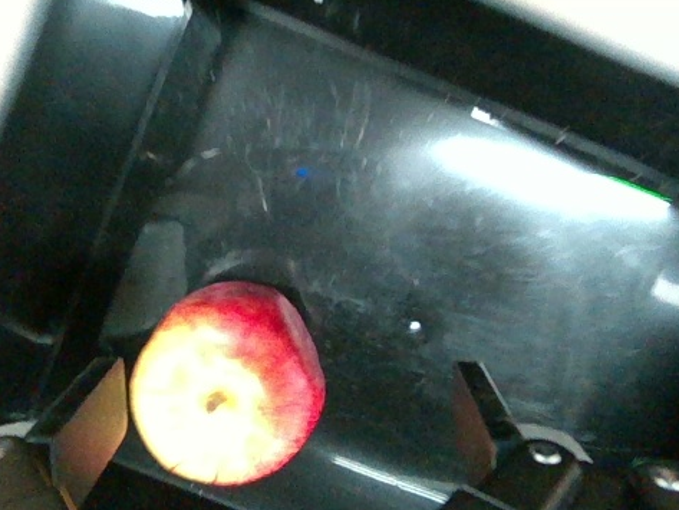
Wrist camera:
the red-and-yellow apple seen at (226, 384) side relative to gripper (left/right):
Left.
the red-and-yellow apple seen at (226, 384) depth from viewpoint:
0.187 m.
